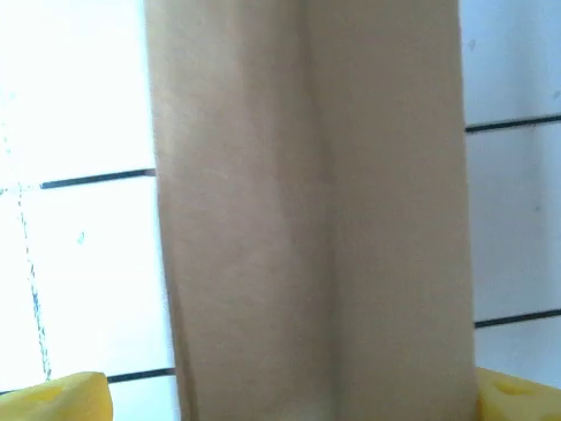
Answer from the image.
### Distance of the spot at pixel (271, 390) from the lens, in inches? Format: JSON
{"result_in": 2.9}

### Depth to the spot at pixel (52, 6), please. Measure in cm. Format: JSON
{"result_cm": 21.3}

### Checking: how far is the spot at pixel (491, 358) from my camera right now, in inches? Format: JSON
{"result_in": 9.4}

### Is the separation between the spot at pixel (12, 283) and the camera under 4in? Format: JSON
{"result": false}

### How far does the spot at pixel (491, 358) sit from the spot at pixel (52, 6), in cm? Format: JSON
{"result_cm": 28.0}

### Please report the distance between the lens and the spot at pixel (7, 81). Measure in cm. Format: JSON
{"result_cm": 21.3}

